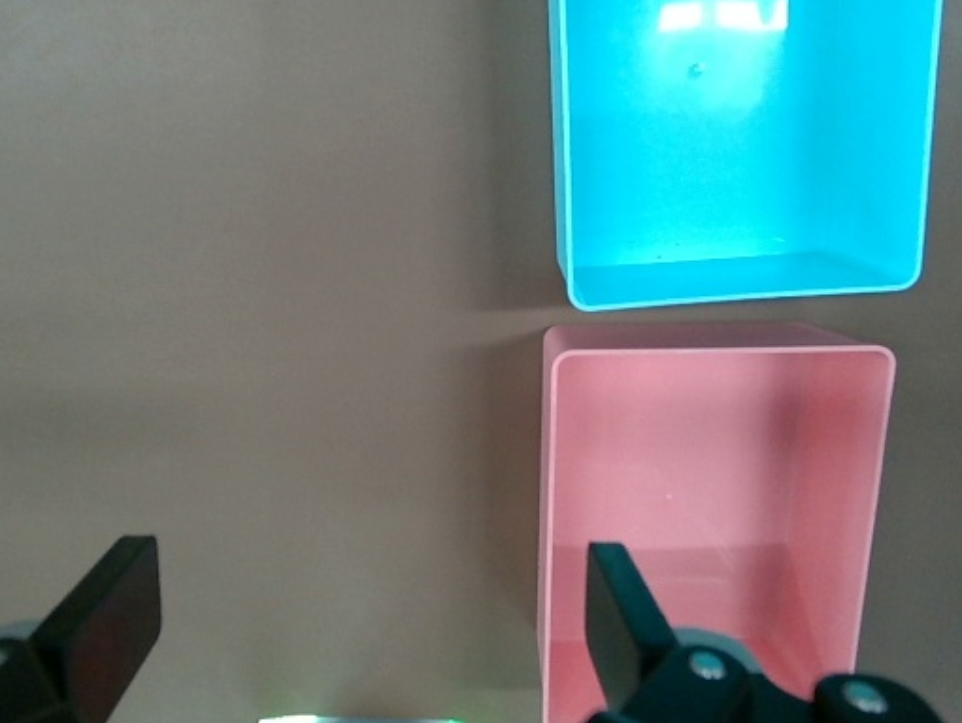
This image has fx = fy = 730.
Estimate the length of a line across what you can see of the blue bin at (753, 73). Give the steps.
Actual span ≈ 24.6 cm
Opposite edges: (553, 73), (934, 73)
Span in the image = 934 − 553 = 381 px
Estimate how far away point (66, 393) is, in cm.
61.7
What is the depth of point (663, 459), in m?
0.63
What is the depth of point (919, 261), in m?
0.49
